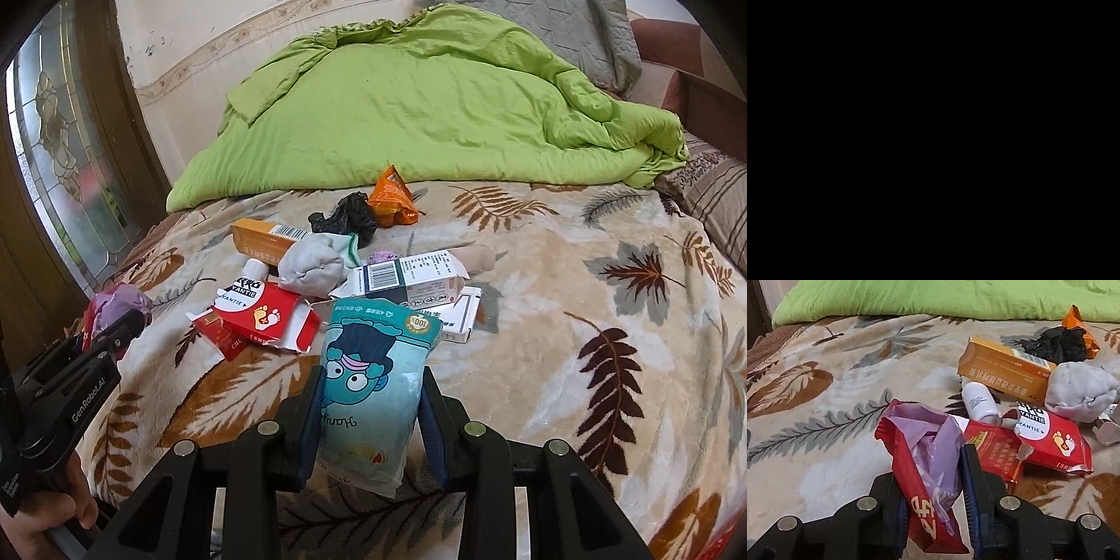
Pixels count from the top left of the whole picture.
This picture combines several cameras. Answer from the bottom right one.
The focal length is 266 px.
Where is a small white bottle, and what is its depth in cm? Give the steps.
Position in the image: (979, 401)
Endpoints: (966, 410), (994, 400)
Apparent size = sqrt((994 - 966)**2 + (410 - 400)**2) = 30 px
True size ~ 3.0 cm
Distance from the camera = focal length * true size / apparent size = 266 * 3.0 / 30 = 26.6 cm
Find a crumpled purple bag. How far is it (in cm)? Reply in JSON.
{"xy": [930, 463], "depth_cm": 9.8}
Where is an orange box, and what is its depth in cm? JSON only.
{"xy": [1000, 366], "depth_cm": 26.2}
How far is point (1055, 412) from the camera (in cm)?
21.5
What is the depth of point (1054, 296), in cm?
47.2
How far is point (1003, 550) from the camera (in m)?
0.066
